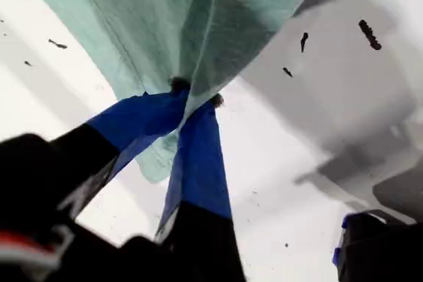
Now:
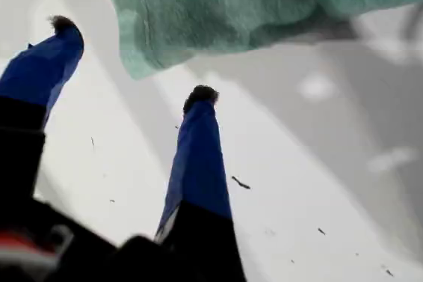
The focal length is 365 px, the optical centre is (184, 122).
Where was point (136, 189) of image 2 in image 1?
out of view
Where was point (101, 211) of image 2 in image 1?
out of view
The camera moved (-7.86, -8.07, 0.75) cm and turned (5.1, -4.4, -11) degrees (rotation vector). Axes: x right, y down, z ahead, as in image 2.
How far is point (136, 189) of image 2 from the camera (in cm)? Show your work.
Same point in image 1: out of view, so can't triangulate
Estimated depth ~ 25.3 cm
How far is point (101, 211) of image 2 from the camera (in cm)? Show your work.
Same point in image 1: out of view, so can't triangulate
Estimated depth ~ 29.6 cm
